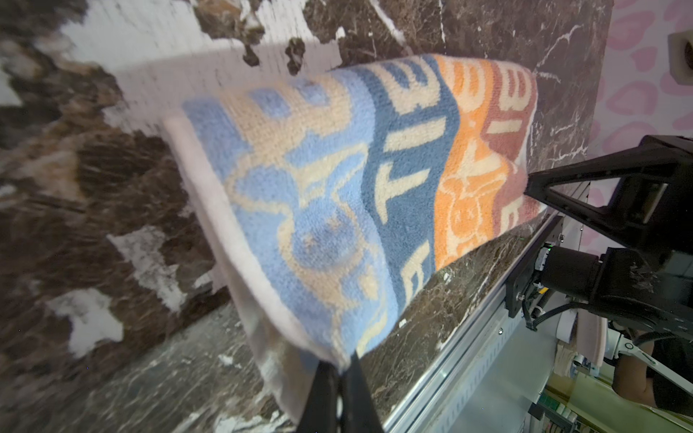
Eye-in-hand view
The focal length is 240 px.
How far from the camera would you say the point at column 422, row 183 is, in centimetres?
14.3
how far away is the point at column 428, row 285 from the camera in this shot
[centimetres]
21.5
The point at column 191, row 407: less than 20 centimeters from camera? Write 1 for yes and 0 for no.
1
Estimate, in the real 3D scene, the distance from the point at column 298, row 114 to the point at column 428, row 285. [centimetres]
18.3
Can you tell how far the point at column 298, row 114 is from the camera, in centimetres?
8.8
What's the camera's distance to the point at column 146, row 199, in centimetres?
8.7
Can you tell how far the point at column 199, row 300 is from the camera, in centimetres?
10.5
